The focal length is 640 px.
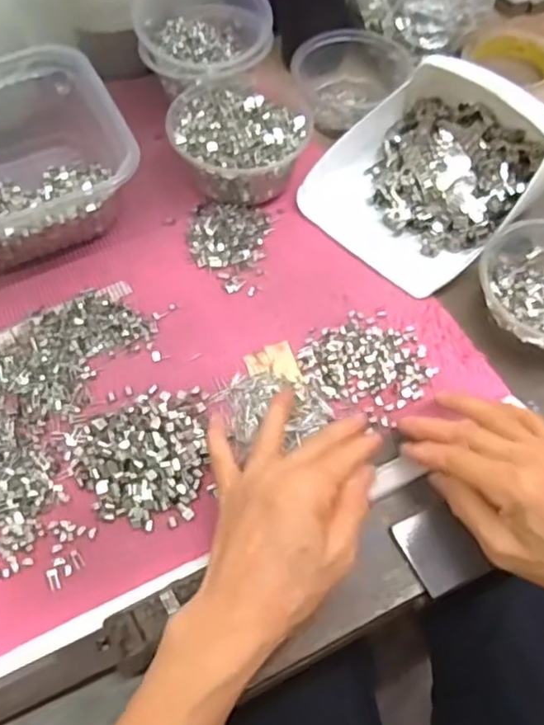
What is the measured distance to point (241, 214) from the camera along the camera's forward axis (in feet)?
1.715

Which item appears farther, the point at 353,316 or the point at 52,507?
the point at 353,316

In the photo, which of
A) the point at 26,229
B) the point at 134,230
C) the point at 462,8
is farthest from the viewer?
the point at 462,8

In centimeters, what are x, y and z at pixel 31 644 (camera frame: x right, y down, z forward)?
(-13.7, 16.2, 37.0)

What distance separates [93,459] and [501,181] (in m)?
0.379

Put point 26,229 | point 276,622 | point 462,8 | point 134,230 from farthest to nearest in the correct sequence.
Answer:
point 462,8
point 134,230
point 26,229
point 276,622

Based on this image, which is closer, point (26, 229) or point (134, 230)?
point (26, 229)

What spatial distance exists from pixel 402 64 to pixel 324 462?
41.7cm

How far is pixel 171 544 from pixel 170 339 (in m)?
0.151

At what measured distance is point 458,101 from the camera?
550mm

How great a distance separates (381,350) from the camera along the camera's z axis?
46.8cm

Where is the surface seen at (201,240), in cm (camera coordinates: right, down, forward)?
(-5.7, -9.9, 51.7)

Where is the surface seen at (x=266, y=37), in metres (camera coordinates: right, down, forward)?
(-0.005, -0.286, 0.558)

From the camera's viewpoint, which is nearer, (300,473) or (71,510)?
(300,473)

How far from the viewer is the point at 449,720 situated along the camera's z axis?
544 millimetres

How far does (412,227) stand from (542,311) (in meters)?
0.123

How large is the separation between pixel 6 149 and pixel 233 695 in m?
0.470

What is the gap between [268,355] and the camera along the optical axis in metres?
0.471

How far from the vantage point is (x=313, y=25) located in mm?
623

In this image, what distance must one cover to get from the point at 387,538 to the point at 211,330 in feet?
0.638

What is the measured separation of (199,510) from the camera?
0.415 meters

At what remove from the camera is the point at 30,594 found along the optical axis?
387 millimetres

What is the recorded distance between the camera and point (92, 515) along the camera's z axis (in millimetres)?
412
